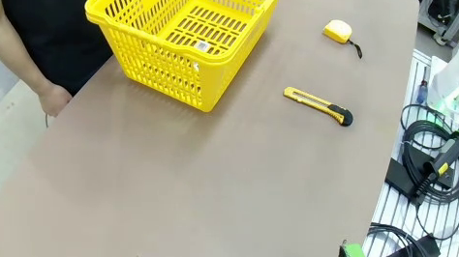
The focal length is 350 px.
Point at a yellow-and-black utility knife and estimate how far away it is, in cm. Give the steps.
Location: (338, 112)
Endpoints: (287, 88), (352, 121)
Size in pixels = √((352 − 287)² + (121 − 88)²) = 73 px
Real size ≈ 14.2 cm
Distance = focal length × real size ÷ size in pixels = 350 × 14.2 ÷ 73 = 68.1 cm
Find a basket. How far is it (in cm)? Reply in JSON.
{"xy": [183, 15], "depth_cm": 74.9}
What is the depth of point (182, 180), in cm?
57.6
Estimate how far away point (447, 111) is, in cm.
85.0
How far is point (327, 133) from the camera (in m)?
0.637
